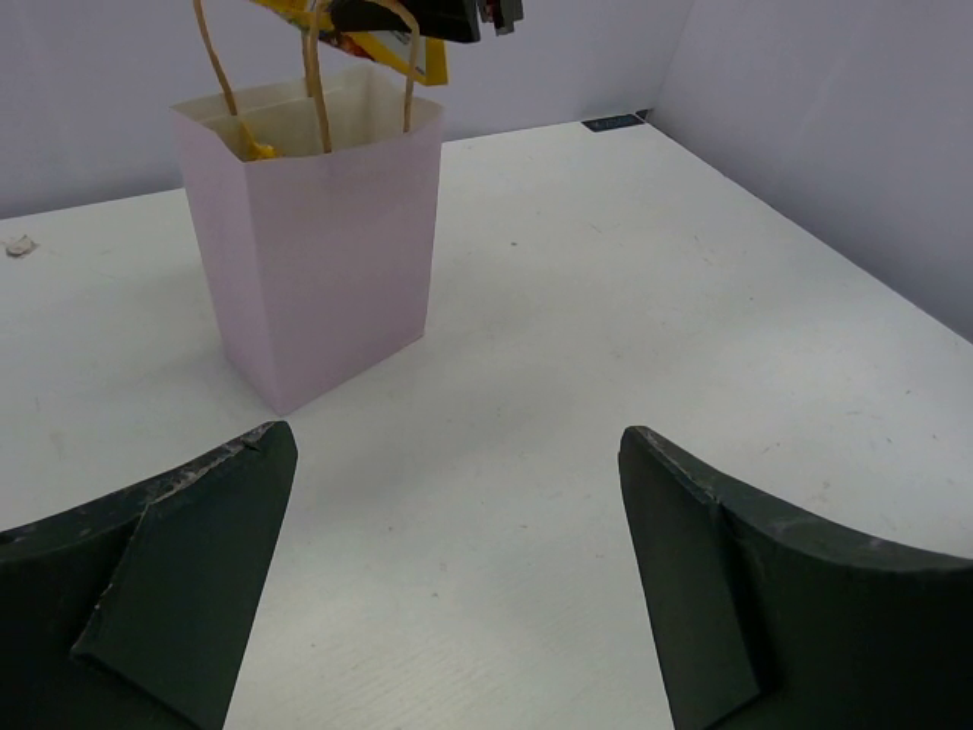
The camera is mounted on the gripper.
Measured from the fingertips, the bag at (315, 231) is 26.2 cm away.
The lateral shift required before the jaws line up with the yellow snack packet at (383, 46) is 4.6 cm to the left.
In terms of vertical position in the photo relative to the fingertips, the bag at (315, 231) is further up.
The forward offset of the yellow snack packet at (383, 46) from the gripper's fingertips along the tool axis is 25.9 cm.
